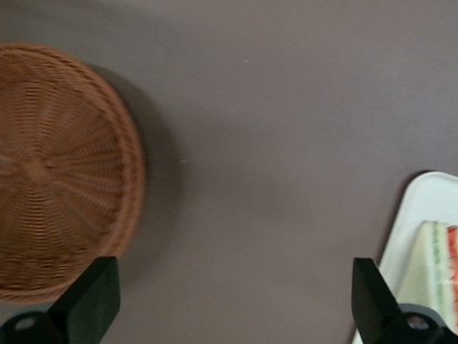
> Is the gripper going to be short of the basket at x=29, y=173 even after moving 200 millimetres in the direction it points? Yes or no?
yes
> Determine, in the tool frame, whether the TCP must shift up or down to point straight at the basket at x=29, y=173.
down
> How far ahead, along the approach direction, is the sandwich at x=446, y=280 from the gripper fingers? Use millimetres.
234 millimetres
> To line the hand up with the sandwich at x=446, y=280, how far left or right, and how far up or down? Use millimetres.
202 millimetres right, 142 millimetres down
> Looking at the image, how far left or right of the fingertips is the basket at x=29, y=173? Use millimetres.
276 millimetres left
